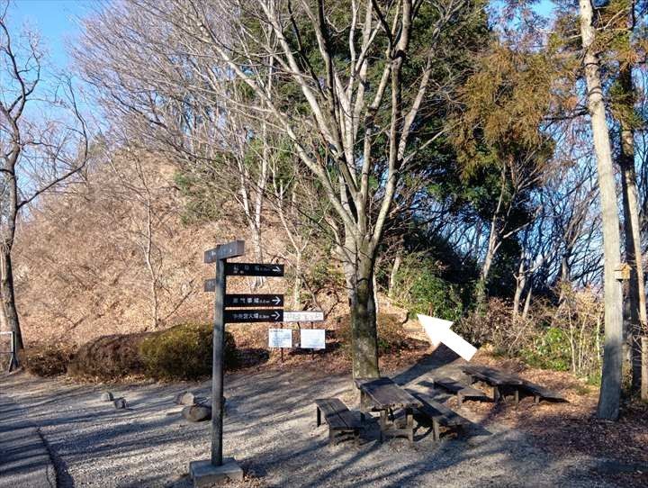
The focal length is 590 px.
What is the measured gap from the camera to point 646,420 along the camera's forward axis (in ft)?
26.1

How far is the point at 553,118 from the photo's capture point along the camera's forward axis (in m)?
9.69

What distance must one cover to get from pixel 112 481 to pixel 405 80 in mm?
12706

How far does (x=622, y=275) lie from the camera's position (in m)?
8.05

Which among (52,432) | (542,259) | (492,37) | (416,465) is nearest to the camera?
(416,465)

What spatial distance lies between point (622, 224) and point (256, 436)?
49.7 ft

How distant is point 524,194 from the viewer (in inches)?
764

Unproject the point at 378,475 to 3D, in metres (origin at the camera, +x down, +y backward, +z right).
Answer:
(2.40, -6.10, 0.56)

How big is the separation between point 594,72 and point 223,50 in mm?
6496

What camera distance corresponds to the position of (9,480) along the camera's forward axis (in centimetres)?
602

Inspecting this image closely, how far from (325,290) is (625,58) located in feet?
37.2

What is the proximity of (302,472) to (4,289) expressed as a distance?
14.4 metres

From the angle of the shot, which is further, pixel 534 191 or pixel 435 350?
pixel 534 191

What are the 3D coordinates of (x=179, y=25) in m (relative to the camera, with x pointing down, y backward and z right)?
(-3.99, -10.79, -2.64)

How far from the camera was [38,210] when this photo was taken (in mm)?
28812

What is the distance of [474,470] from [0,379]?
1327 centimetres

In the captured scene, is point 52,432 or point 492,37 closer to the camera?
point 52,432

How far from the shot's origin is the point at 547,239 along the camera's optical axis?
2256 cm

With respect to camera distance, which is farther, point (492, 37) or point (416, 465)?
point (492, 37)

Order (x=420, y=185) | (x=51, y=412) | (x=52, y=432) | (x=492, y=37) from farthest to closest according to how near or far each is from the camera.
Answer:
(x=420, y=185)
(x=492, y=37)
(x=51, y=412)
(x=52, y=432)

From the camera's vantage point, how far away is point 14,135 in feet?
56.2

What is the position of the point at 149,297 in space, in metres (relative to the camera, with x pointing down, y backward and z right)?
(2.06, -22.64, -6.69)

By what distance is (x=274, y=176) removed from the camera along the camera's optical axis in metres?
16.9
